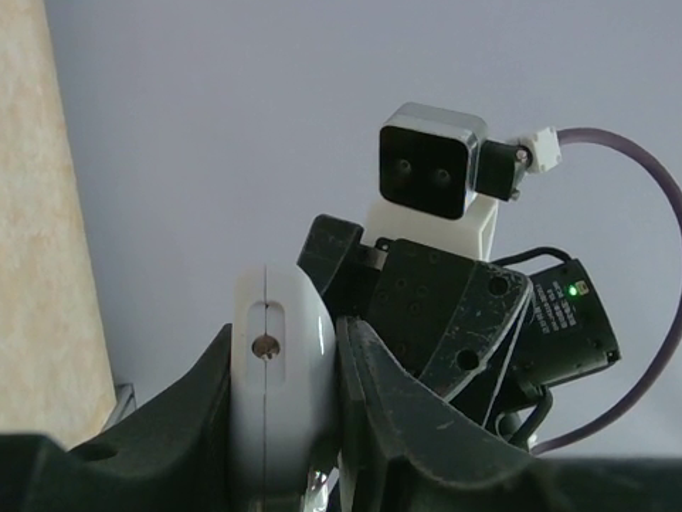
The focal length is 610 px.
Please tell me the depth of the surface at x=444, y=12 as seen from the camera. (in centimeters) 81 cm
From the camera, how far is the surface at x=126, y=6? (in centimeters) 77 cm
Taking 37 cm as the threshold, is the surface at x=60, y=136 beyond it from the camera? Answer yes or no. yes
